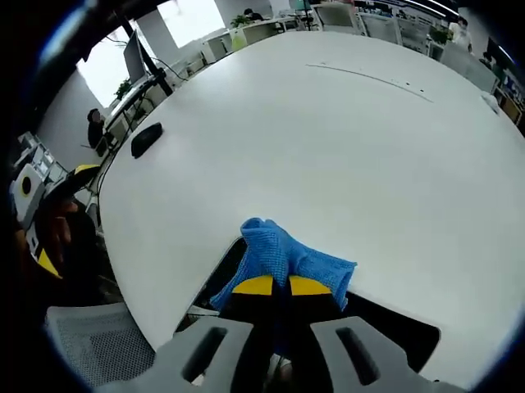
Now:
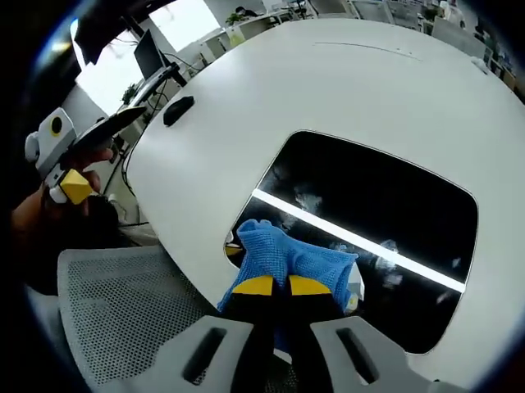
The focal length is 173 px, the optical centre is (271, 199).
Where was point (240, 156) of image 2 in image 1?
[186, 246]
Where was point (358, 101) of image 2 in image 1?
[341, 186]
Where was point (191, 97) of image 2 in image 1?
[159, 126]
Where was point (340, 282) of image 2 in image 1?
on the gripper
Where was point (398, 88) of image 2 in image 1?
[402, 158]
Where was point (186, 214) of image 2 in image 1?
[142, 289]
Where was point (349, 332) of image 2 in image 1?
on the gripper
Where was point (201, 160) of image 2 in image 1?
[153, 230]
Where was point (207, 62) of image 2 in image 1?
[207, 62]
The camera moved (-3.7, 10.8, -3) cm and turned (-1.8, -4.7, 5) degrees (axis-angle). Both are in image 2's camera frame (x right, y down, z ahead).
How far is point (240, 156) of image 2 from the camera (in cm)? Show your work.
Same point in image 1: (186, 246)
Lens distortion: too large to triangulate
Depth ≈ 20.8 cm
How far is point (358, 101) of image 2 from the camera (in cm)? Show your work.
Same point in image 1: (341, 186)
Lens distortion: too large to triangulate
Depth ≈ 18.3 cm
